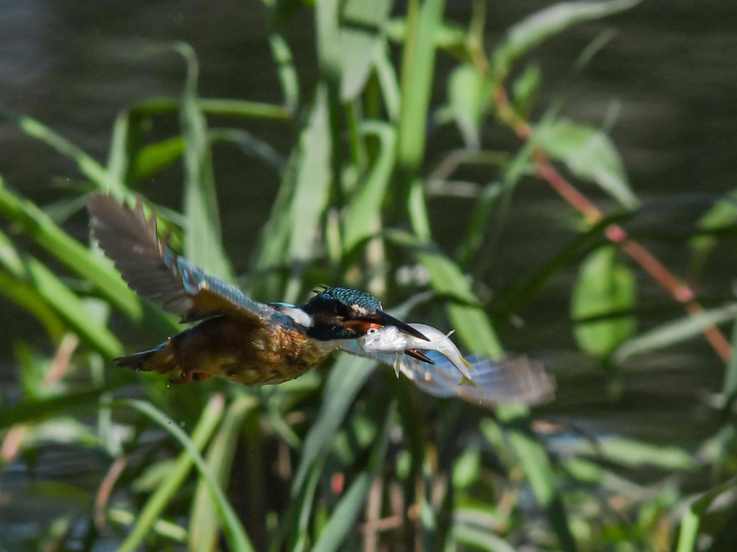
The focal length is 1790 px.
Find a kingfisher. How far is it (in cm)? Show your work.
Position in the image: (272, 324)
Opposite edges: (95, 239), (544, 398)
Size in pixels = √((544 − 95)² + (398 − 239)²) = 476 px
True size ≈ 18.4 cm
Distance = focal length × true size ÷ size in pixels = 1790 × 18.4 ÷ 476 = 69.2 cm
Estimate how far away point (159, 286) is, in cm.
65.2
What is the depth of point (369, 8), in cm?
92.8
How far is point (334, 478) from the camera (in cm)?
96.7
